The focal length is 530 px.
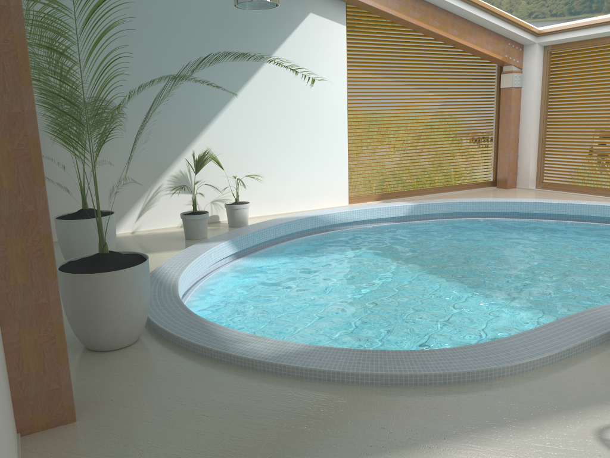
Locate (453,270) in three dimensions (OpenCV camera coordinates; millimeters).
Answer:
(1870, 521, 6648)

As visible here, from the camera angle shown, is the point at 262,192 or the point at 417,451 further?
the point at 262,192

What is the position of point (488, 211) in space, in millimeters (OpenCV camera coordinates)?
(3407, -326, 9794)

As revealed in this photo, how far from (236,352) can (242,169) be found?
562 cm

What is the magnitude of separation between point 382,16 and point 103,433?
8847 mm

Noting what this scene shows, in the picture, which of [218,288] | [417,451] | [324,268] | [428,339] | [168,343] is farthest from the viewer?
[324,268]

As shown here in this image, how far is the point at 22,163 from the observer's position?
269 centimetres

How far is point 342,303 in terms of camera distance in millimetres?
5575

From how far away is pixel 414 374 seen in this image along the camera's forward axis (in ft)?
10.9

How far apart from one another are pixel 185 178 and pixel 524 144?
7445 millimetres

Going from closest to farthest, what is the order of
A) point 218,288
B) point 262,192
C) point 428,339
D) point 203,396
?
point 203,396 < point 428,339 < point 218,288 < point 262,192

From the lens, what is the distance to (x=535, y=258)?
23.2 feet

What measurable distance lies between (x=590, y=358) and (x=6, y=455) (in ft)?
11.5

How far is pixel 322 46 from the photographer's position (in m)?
9.30

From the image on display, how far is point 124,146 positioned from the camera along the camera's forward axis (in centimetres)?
796

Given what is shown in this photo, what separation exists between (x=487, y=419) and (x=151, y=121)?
265 inches

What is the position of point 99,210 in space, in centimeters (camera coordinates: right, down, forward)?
(-152, -13, 392)

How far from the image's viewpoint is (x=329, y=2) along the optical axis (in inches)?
363

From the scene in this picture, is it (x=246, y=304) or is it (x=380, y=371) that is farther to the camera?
(x=246, y=304)

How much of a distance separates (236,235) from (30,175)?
4806 millimetres

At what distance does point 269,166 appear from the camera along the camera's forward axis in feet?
30.1

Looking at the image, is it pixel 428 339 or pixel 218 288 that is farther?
pixel 218 288

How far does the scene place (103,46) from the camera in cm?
760
